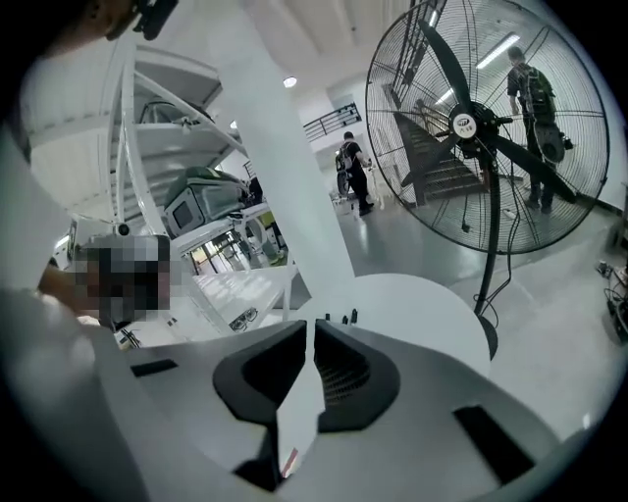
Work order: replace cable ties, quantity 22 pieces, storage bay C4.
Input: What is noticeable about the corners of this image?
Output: They are dark, because the wide fisheye view does not fill the whole frame.
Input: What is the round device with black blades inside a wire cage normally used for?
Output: It is a fan, used to move air and keep people or a room cool.
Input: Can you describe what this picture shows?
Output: A fisheye view over a pale gripper with dark jaws shows a bright indoor workspace with a large black fan, white surfaces and shelving, a staircase and people standing in the background.
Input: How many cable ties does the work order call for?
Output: 22 pieces
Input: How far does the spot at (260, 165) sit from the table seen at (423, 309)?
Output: 75.4 cm
